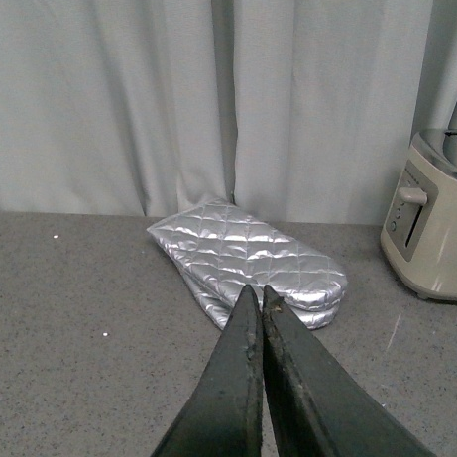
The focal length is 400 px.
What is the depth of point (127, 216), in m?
0.673
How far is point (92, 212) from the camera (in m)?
0.675
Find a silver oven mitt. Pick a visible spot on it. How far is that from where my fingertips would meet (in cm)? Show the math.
Where the fingertips would meet: at (253, 296), depth ~ 10.2 cm
Silver oven mitt: at (221, 249), depth ~ 54.4 cm
Ahead = object depth - fingertip depth = 54.4 - 10.2 = 44.2 cm
Right of the fingertips ~ 0.0 cm
Down from the fingertips ~ 1.5 cm
Straight-line distance = sqrt(ahead**2 + right**2 + down**2) = sqrt(44.2**2 + 0.0**2 + 1.5**2) = 44.2 cm
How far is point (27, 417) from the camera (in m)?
0.362
